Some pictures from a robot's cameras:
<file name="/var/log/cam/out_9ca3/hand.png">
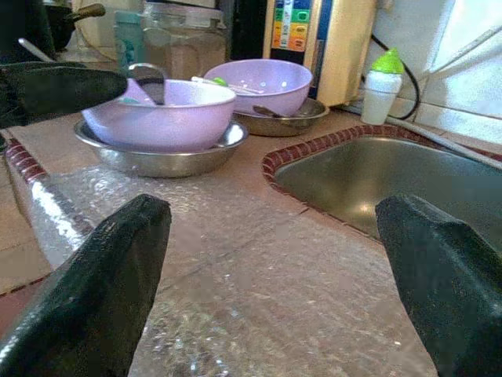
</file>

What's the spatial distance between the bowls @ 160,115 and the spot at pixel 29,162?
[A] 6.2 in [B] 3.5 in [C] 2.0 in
A
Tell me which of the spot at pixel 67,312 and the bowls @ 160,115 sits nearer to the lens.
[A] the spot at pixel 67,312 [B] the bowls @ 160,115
A
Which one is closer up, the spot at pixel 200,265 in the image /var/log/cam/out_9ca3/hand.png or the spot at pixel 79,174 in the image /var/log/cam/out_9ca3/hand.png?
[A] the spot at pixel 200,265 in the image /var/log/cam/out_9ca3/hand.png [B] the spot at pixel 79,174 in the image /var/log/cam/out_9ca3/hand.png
A
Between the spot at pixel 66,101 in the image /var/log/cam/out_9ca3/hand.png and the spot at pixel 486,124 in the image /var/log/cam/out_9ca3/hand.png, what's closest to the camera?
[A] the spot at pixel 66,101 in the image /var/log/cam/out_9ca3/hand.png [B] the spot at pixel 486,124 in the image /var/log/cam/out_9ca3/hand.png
A
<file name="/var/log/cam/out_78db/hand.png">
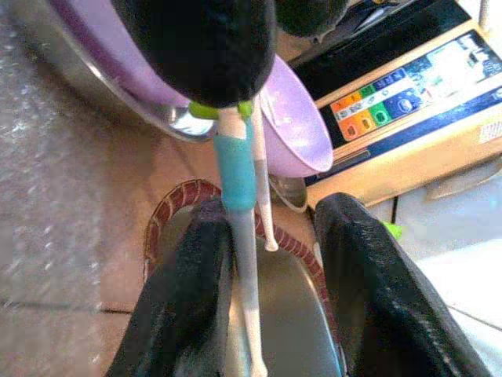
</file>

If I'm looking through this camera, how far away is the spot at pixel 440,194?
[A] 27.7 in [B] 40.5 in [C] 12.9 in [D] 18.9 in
D
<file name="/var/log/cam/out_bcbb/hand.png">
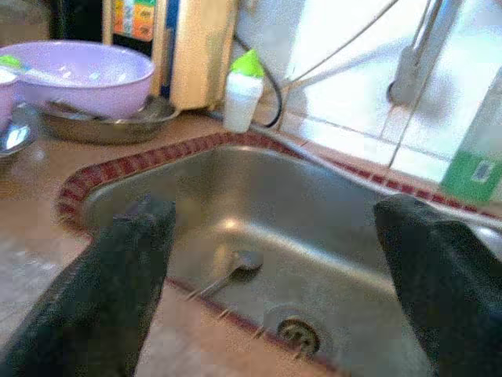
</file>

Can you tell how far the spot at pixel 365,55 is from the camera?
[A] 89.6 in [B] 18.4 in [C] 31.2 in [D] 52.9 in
B
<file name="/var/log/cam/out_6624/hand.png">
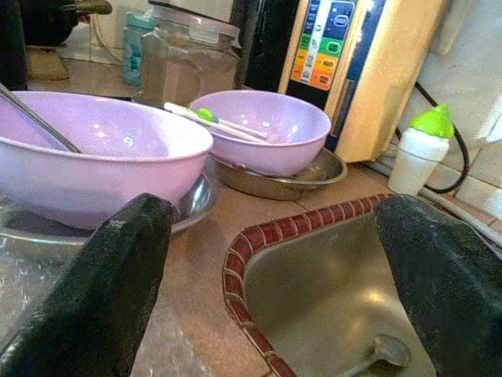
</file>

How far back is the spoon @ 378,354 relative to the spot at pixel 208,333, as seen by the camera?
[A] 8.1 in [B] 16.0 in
A
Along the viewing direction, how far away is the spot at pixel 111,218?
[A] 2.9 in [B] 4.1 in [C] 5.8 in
A
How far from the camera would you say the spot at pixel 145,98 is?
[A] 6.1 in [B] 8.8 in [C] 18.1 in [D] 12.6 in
C
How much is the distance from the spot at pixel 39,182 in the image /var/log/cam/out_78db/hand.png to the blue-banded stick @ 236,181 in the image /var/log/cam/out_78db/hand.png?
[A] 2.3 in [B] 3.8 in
B
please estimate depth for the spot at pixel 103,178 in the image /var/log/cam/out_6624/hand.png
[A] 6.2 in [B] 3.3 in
A
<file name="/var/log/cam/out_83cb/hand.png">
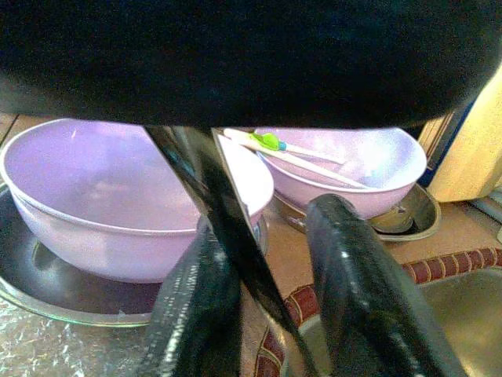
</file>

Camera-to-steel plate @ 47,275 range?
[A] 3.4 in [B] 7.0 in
B
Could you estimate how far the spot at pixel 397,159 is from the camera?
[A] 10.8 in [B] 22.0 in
A
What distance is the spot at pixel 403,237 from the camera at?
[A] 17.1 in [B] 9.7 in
B
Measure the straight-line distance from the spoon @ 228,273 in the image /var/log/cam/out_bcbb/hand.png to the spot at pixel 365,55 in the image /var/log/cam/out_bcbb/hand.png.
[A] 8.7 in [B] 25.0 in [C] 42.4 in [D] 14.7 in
D
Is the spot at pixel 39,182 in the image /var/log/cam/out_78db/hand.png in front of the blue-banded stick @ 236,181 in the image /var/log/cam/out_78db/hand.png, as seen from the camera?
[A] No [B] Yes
A
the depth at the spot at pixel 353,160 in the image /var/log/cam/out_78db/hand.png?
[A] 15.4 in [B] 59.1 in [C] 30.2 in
A
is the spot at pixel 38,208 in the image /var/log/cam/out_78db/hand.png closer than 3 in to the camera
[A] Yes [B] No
B
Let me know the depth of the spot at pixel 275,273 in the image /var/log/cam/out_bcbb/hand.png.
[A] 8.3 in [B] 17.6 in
B
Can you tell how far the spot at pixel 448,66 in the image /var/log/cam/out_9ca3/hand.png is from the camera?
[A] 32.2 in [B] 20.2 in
B
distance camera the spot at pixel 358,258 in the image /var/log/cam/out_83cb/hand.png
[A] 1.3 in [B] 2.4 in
B
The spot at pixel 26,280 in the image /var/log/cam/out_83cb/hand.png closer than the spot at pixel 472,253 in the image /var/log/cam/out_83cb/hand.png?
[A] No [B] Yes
B
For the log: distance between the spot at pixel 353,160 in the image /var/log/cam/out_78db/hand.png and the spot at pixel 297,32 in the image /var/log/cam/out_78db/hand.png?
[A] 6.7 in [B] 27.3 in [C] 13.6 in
C
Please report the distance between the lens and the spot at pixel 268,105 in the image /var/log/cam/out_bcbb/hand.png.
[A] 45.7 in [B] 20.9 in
B
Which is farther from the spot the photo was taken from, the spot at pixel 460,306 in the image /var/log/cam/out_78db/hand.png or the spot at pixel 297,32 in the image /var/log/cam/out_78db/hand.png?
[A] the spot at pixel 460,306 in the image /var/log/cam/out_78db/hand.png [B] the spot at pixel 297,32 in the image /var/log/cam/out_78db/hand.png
A
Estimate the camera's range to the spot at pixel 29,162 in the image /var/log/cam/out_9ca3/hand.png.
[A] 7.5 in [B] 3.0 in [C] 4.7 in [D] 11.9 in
D
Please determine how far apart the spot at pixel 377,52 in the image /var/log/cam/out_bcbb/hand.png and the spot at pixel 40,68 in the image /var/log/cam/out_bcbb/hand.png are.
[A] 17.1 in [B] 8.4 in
A
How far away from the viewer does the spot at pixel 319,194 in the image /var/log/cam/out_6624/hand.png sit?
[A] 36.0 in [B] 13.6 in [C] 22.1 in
B
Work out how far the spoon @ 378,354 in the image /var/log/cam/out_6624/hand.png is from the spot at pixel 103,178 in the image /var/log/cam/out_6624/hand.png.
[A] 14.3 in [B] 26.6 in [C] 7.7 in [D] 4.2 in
A
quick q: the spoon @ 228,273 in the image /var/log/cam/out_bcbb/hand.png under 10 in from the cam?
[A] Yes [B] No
B
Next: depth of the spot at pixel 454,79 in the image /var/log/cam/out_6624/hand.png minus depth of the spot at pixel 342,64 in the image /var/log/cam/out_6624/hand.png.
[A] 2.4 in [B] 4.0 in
A
